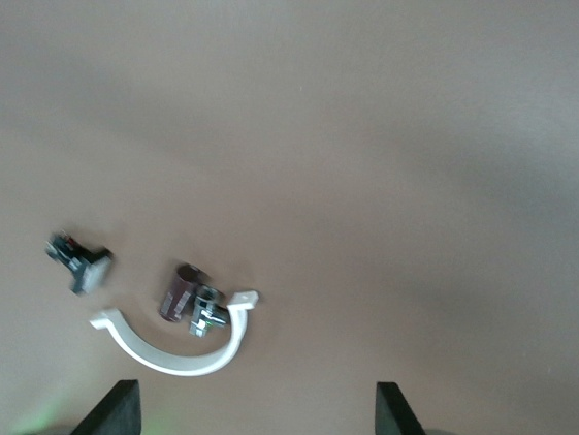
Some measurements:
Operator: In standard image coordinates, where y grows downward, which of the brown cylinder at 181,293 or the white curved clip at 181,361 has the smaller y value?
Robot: The brown cylinder.
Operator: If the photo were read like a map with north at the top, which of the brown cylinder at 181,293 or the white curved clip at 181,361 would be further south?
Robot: The white curved clip.
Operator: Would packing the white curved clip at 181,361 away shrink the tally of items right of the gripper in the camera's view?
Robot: No.
